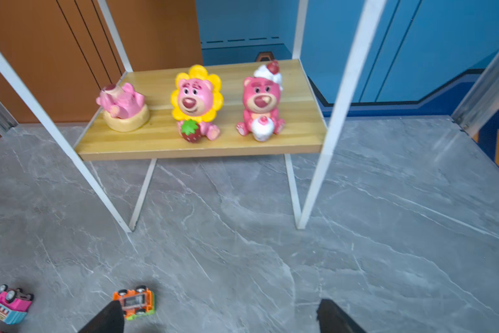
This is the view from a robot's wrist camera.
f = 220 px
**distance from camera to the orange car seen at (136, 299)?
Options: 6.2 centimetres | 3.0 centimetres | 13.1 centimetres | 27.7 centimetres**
27.7 centimetres

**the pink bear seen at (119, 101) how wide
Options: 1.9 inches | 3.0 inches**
1.9 inches

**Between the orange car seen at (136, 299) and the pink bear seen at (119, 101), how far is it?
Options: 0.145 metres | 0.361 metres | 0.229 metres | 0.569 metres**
0.229 metres

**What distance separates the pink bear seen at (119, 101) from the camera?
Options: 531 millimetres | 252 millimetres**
252 millimetres

